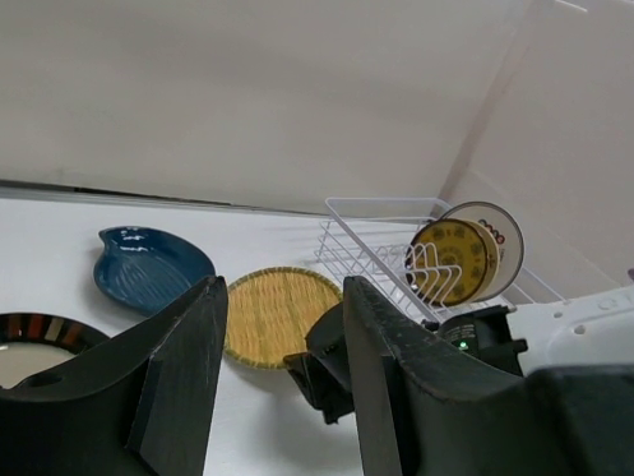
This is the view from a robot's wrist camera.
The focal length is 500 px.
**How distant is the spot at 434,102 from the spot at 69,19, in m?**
They're about 0.677m apart.

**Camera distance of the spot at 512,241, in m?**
The camera is 0.843m from the spot at 512,241.

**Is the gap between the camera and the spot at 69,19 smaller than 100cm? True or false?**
True

